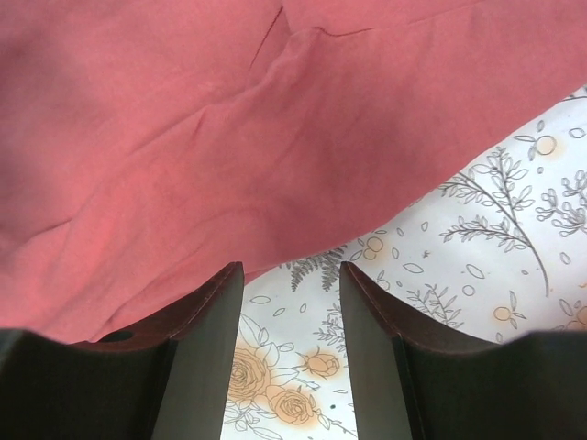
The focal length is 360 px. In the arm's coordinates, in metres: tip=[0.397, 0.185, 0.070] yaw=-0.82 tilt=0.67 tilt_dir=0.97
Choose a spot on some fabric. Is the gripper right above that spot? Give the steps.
Fabric: at (170, 147)
Where the gripper would land: (305, 242)
Error right in the image ≈ -0.073 m
Error up in the image ≈ 0.049 m
Image right, in the arm's axes = (cos(yaw), sin(yaw)) = (cos(-0.82), sin(-0.82)) = (0.682, -0.731)
Image up, in the arm's axes = (-sin(yaw), cos(yaw)) = (0.731, 0.682)
Move = error right × image right + error up × image up = -0.073 × (0.682, -0.731) + 0.049 × (0.731, 0.682) = (-0.014, 0.087) m
Goal = tip + move = (0.397, 0.185) + (-0.014, 0.087) = (0.383, 0.272) m
Distance to move = √((-0.014)² + 0.087²) = 0.088 m
Lined up (within 0.02 m)? 0.088 ≥ 0.02, so no
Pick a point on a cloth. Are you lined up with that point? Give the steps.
Cloth: at (500, 288)
Where the gripper would land: (305, 242)
Error right in the image ≈ 0.103 m
Error up in the image ≈ -0.024 m
Image right, in the arm's axes = (cos(yaw), sin(yaw)) = (cos(-0.82), sin(-0.82)) = (0.682, -0.731)
Image up, in the arm's axes = (-sin(yaw), cos(yaw)) = (0.731, 0.682)
Move = error right × image right + error up × image up = 0.103 × (0.682, -0.731) + (-0.024) × (0.731, 0.682) = (0.053, -0.092) m
Goal = tip + move = (0.397, 0.185) + (0.053, -0.092) = (0.450, 0.093) m
Distance to move = √(0.053² + (-0.092)²) = 0.106 m
Lined up (within 0.02 m)? 0.106 ≥ 0.02, so no
